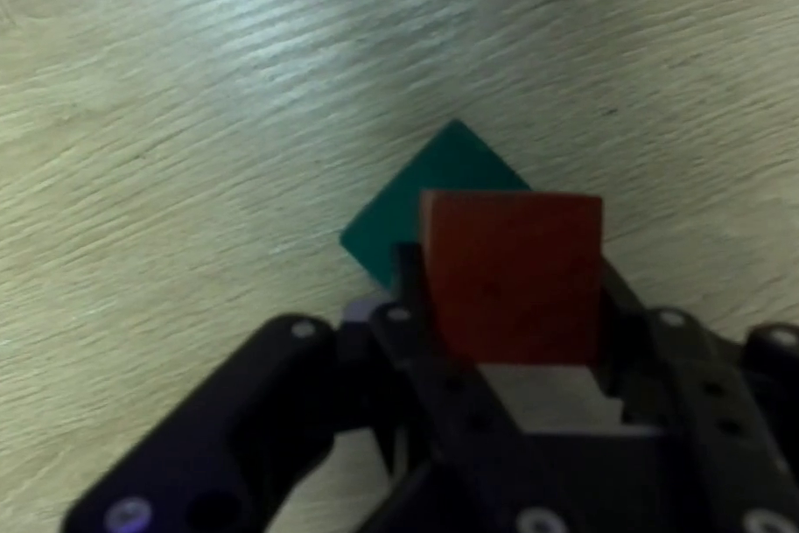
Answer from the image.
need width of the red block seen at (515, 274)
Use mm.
About 39 millimeters.
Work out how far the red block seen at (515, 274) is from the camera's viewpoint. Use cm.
14.6 centimeters.
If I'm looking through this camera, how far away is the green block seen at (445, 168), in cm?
Somewhere near 18.7 centimeters.
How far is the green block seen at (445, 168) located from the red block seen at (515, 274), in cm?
They're about 5.1 centimeters apart.
